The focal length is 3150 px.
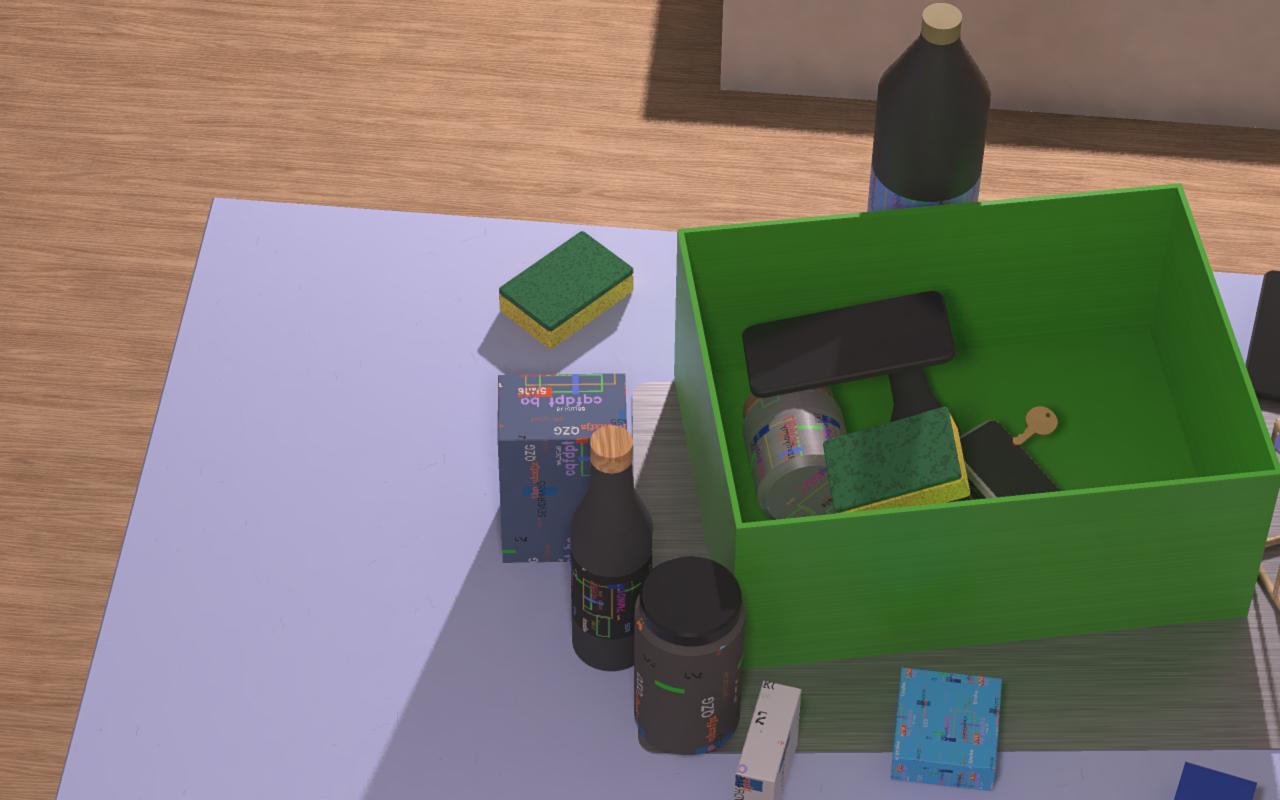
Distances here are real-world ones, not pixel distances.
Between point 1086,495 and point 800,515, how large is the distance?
0.237 metres

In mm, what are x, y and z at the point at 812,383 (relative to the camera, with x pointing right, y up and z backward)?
(131, 13, -2395)

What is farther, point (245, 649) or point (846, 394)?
point (846, 394)

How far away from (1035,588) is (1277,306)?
0.416 metres

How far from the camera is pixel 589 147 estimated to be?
13.329ft

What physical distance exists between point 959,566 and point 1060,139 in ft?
6.079

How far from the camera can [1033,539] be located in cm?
229.8

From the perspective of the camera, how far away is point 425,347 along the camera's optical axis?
2586 millimetres

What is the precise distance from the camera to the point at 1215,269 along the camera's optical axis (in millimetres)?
3927

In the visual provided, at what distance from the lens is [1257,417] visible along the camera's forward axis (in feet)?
7.593

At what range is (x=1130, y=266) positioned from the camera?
2534mm

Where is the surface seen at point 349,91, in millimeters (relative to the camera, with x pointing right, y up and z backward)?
(-381, 404, -4129)

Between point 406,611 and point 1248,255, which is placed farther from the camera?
point 1248,255

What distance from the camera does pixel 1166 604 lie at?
2.381m

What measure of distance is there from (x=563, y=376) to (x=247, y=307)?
368 millimetres

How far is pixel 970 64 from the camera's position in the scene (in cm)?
242.3

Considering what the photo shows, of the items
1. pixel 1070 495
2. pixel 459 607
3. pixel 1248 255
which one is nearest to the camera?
pixel 1070 495
